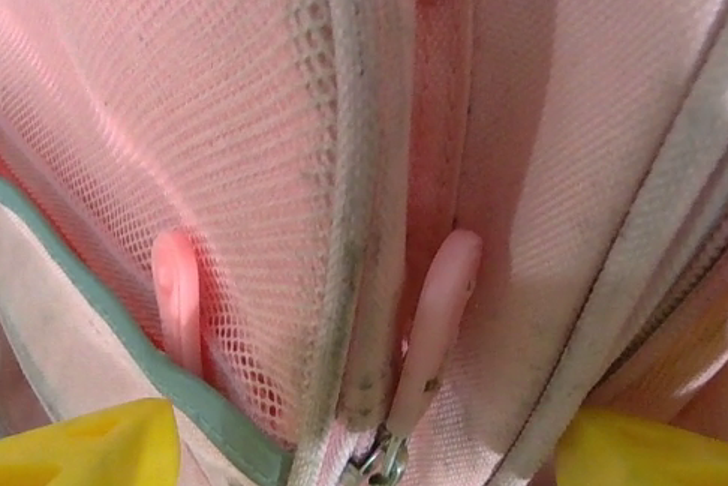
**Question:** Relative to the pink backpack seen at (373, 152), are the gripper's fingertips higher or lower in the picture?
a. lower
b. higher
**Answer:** a

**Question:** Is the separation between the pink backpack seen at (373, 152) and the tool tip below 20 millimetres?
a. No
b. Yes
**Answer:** a

